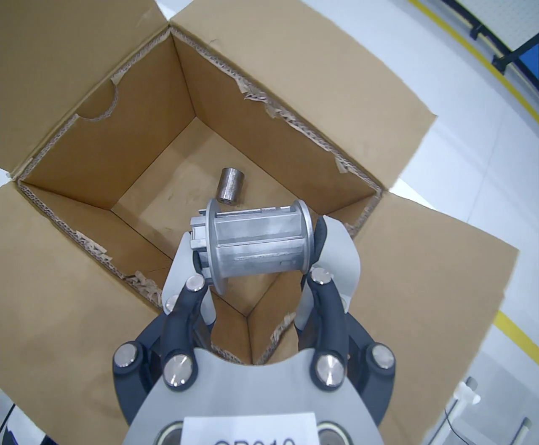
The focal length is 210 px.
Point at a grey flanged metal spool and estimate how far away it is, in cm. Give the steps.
Location: (252, 239)
Edge pixels: (197, 252), (311, 220)
Apparent size = sqrt((311 - 197)**2 + (252 - 220)**2) = 118 px
Actual size ~ 6.1 cm
Distance from the camera = focal length * actual size / apparent size = 210 * 6.1 / 118 = 10.9 cm
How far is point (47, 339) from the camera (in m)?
0.15
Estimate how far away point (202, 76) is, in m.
0.24
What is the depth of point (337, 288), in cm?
8.0
